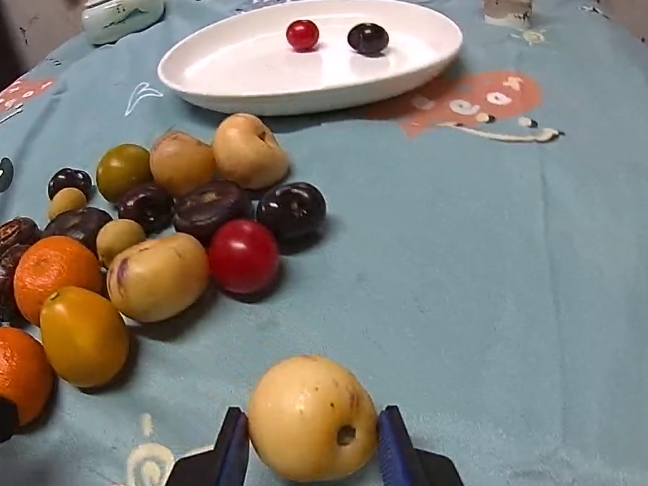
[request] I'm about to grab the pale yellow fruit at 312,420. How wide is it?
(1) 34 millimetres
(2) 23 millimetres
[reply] (1) 34 millimetres
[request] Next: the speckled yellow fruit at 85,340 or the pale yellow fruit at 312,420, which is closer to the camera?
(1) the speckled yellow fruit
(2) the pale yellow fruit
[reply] (2) the pale yellow fruit
